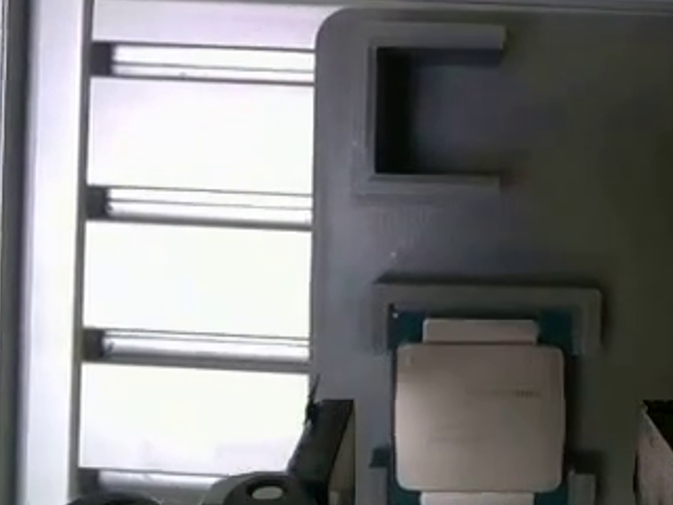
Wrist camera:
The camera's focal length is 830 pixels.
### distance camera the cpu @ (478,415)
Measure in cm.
I'd say 20.9cm.

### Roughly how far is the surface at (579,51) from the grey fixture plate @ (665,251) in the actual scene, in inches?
2.3in or so.

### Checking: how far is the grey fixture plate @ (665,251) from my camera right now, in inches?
Depth: 8.4in.

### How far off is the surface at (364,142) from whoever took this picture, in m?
Approximately 0.184m.

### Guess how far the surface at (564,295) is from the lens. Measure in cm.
Somewhere near 20.7cm.

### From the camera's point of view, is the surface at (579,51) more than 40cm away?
No

